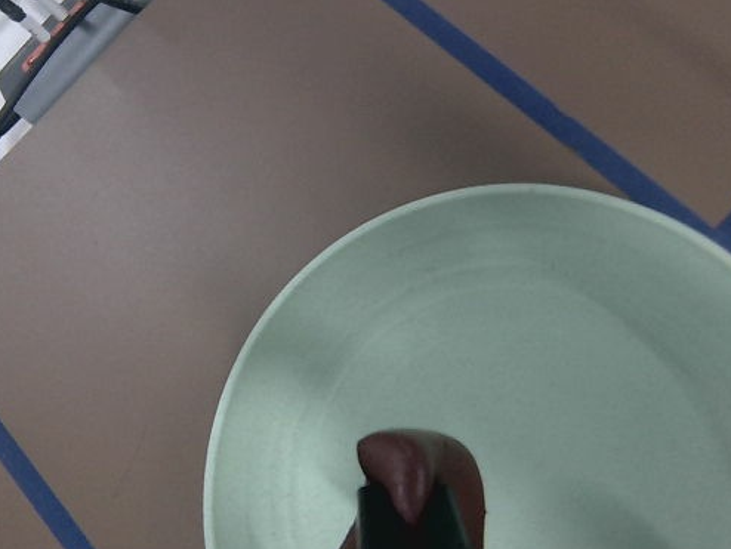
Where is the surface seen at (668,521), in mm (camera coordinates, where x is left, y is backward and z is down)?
(-96, -218, 79)

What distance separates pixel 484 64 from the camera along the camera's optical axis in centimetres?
26.6

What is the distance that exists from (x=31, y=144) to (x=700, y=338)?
10.90 inches

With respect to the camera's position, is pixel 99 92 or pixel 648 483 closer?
pixel 648 483

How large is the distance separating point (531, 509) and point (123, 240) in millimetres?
188

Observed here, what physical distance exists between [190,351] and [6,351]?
0.08 metres

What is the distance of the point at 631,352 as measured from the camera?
23.0 centimetres

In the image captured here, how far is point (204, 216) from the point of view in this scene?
0.905ft

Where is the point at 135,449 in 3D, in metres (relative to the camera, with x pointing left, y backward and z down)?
(0.089, -0.262, 0.067)

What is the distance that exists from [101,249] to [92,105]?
65mm

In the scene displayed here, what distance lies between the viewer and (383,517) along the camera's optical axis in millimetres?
141

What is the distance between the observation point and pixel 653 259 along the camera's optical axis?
22.2 cm

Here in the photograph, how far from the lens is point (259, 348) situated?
0.23 metres

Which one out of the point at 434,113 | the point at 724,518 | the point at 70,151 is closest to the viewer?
the point at 724,518

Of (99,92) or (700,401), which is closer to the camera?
(700,401)

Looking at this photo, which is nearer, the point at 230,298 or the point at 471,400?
the point at 471,400

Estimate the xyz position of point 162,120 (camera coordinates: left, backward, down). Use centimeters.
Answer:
(8.6, -28.9, -6.5)

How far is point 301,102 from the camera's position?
0.911 feet

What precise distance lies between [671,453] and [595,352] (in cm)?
3.9

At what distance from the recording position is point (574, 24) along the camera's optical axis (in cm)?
26.2

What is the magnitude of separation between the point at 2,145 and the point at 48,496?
172 mm

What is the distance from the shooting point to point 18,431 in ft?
0.90

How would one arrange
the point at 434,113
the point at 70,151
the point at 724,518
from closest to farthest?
1. the point at 724,518
2. the point at 434,113
3. the point at 70,151
